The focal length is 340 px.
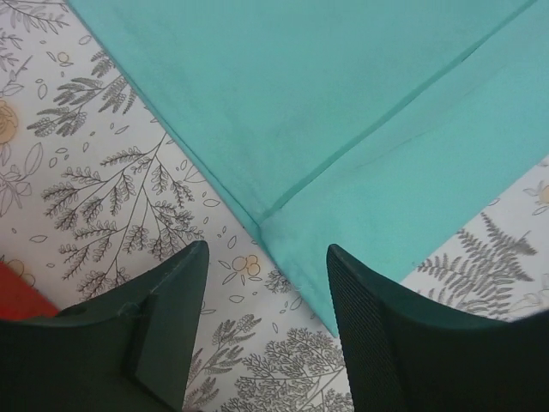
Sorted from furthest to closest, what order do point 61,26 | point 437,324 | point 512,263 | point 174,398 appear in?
point 512,263 > point 61,26 > point 174,398 > point 437,324

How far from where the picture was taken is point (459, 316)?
0.234 feet

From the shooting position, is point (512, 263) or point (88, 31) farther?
point (512, 263)

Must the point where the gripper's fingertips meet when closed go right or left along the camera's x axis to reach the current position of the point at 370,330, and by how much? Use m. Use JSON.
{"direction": "right", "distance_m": 0.027}

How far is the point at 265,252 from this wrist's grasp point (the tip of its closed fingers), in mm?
65

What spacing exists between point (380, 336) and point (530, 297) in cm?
22.0

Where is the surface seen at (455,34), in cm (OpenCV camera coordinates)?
(12.0, -11.2, 21.3)

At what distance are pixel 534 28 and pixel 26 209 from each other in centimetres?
34.1

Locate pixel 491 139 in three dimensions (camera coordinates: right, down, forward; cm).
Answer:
(14.7, -4.6, 21.9)

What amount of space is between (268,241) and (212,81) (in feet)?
0.34

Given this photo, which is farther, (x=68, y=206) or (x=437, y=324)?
(x=68, y=206)

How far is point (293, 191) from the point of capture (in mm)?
212

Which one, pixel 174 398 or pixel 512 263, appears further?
pixel 512 263

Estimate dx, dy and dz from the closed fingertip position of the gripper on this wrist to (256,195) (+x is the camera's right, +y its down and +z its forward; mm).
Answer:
(-5, -27, 60)

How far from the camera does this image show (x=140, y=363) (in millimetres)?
74

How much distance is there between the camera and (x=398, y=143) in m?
0.21

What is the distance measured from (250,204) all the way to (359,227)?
0.07m

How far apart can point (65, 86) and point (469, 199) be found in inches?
10.37

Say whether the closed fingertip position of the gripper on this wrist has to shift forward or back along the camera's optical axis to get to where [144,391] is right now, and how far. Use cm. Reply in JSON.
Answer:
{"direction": "back", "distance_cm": 7.2}

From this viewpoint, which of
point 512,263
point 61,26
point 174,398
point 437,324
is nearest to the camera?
point 437,324

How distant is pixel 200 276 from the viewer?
0.14 m

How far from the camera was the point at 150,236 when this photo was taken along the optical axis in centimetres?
20.7

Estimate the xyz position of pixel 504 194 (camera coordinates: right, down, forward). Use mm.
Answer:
(159, -10, 223)

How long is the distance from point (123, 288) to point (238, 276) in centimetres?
12.5

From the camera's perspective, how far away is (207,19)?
201 mm

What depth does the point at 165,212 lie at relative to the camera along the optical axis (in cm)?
20.7

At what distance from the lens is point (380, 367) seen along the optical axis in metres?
0.08
